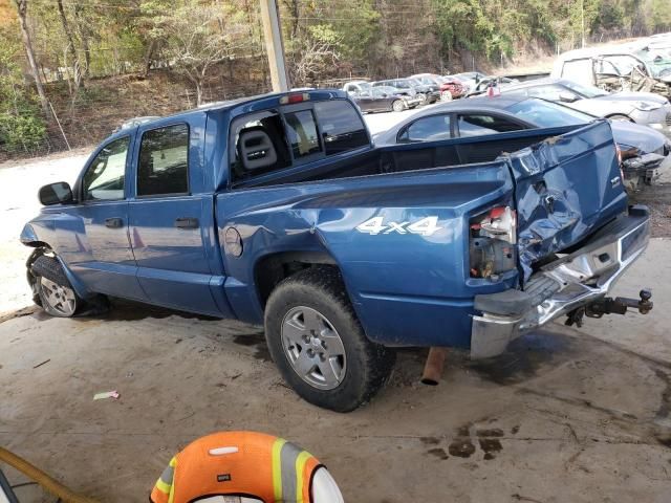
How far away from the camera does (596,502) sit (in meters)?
2.65

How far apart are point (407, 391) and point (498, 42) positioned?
55.7 m

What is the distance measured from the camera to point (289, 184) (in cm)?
343

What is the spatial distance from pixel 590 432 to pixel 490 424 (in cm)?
53

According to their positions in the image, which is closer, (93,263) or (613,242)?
(613,242)

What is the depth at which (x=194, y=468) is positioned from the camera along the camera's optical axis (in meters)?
2.13

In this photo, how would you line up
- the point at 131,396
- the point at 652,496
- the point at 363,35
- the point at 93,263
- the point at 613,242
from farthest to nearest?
the point at 363,35 > the point at 93,263 > the point at 131,396 > the point at 613,242 > the point at 652,496

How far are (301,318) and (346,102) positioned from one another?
210 cm

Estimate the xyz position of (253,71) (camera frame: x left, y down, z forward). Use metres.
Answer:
(5.41, -11.83, 38.62)

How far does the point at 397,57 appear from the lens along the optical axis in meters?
47.3

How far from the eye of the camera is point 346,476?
3.05 metres

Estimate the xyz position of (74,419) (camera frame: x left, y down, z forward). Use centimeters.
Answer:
(173, 112, 391)

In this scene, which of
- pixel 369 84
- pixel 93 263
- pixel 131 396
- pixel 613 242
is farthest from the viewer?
pixel 369 84

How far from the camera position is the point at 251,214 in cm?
354

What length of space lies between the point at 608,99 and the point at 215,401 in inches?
376

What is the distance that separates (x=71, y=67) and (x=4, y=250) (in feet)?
82.2

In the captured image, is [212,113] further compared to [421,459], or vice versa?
[212,113]

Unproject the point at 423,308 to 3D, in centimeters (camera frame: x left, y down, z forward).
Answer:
(-43, 28, 288)

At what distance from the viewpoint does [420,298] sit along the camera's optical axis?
287 centimetres

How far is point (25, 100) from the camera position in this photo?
92.1ft

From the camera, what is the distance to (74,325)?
5711 mm

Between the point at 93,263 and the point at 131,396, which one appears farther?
the point at 93,263

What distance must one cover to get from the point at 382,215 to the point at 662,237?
4784 mm
